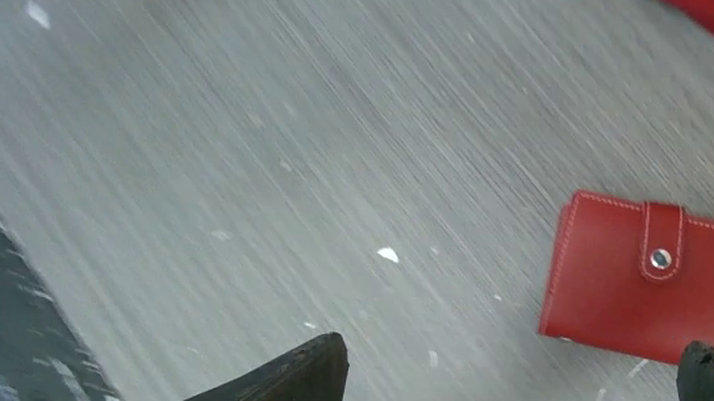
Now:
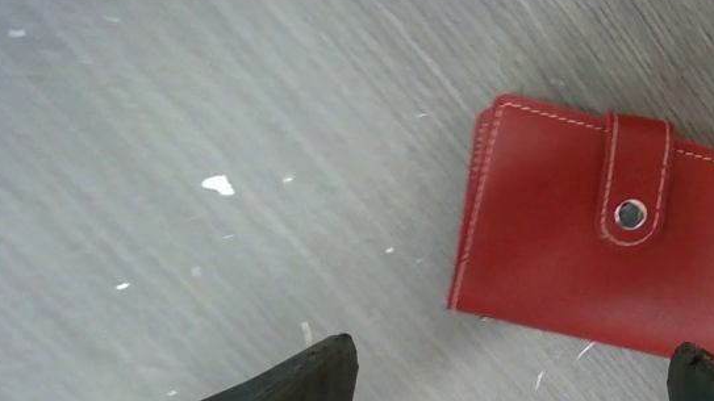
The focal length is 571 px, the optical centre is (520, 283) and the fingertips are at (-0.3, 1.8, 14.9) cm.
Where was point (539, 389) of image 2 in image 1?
out of view
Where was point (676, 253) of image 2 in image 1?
[692, 286]
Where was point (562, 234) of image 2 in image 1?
[617, 274]
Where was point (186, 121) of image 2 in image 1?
[374, 214]
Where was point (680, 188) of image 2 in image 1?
[691, 244]
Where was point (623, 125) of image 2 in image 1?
[653, 206]
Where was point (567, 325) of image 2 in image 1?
[621, 343]
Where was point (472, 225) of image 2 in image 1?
[558, 269]
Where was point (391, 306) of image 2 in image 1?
[496, 339]
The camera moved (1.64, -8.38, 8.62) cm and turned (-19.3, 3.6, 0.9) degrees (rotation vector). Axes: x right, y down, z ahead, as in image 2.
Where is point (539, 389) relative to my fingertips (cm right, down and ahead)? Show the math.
Same point in image 1: out of view, so can't triangulate
Depth: about 22.9 cm
Right of the camera = (x - centre x) * depth / focal length = (539 - 520) * 22.9 / 571 = 0.8 cm
Down from the camera = (y - centre y) * depth / focal length = (389 - 283) * 22.9 / 571 = 4.3 cm
From the fingertips = (right, down, depth) - fingertips = (0.8, 4.3, 22.9) - (-0.3, 1.8, 14.9) = (1.1, 2.5, 8.0) cm
Would closing now pinch that exact spot? no
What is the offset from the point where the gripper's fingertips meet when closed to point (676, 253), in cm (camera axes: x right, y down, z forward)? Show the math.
Same point in image 1: (692, 286)
Lens distortion: small
Without the rotation = (692, 286) rotated by (19.3, -3.6, -0.9) degrees = (660, 85)
Disparity in y = 85 - 253 = -168 px
Pixels from centre = 85 - 283 = -198 px
Depth = (focal length * move down - pixels from centre * move ahead) / disparity = (571 * (-8.38) - (-198) * 8.62) / (-168) = (-4784.98 - (-1706.76)) / (-168) = -3078.22 / (-168) = 18.3 cm
Right of the camera = (x - centre x) * depth / focal length = (676 - 520) * 18.3 / 571 = 5.0 cm
Down from the camera = (y - centre y) * depth / focal length = (253 - 283) * 18.3 / 571 = -1.0 cm
From the fingertips = (right, down, depth) - fingertips = (5.0, -1.0, 18.3) - (-0.3, 1.8, 14.9) = (5.3, -2.8, 3.4) cm
Would closing now pinch that exact spot? no
